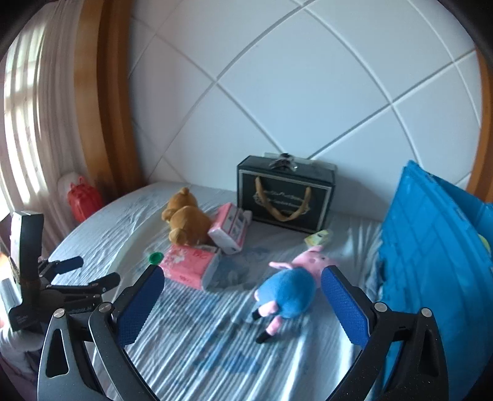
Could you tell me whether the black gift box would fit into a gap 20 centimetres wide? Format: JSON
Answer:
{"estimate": false}
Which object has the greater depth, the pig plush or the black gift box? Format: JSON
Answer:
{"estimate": "black gift box"}
